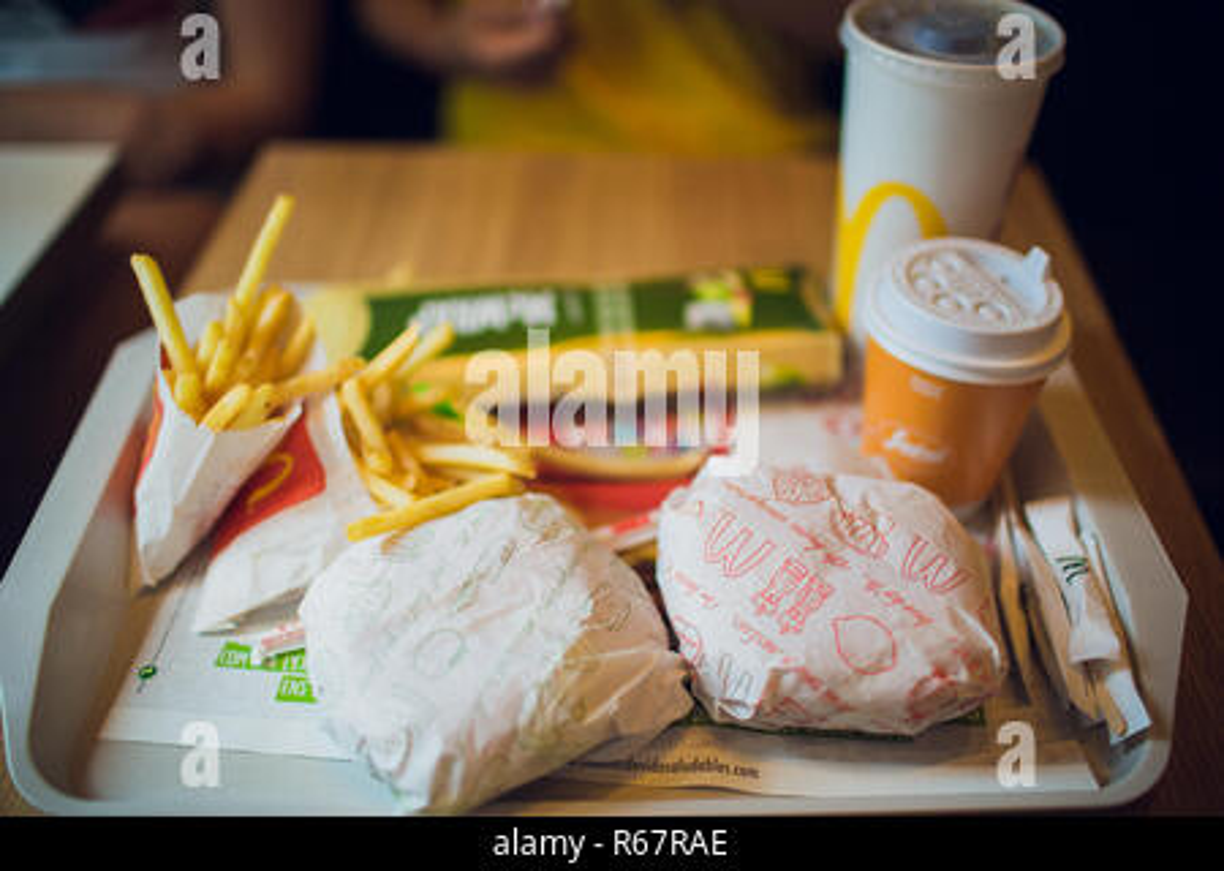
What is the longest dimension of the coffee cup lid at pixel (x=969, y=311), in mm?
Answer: 76 mm
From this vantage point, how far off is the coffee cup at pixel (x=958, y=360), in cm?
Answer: 45.5 cm
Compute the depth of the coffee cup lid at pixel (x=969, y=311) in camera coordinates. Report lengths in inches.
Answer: 18.1 in
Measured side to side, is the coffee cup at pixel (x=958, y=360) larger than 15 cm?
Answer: no
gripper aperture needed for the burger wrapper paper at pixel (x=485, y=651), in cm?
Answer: 12.0 cm
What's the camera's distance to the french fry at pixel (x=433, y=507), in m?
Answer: 0.457 m
